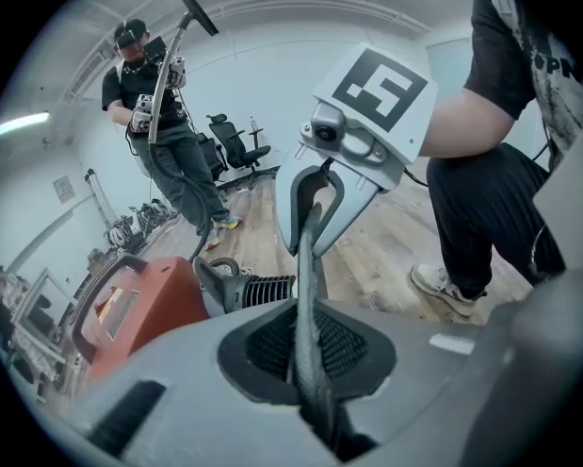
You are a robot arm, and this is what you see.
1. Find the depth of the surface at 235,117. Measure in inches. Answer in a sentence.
Looking through the camera, the surface at 235,117 is about 71.4 inches away.
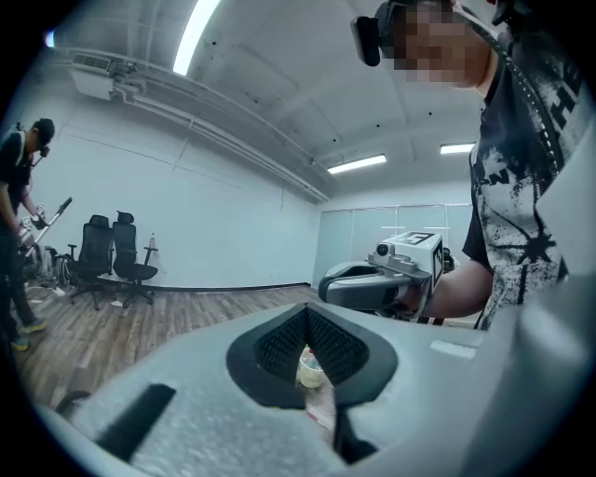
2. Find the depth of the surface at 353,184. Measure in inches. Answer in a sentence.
Looking through the camera, the surface at 353,184 is about 149.7 inches away.
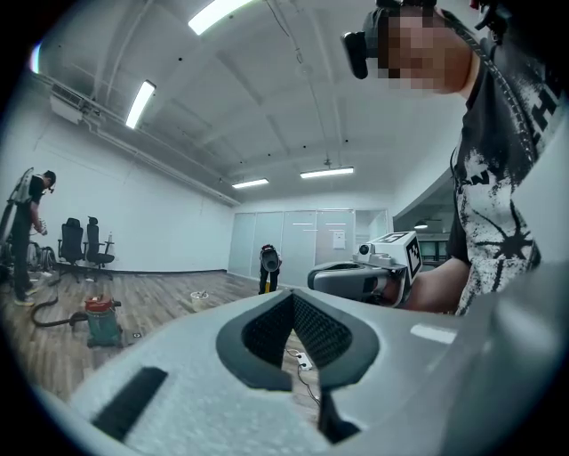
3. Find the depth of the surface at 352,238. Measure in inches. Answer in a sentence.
Looking through the camera, the surface at 352,238 is about 138.5 inches away.
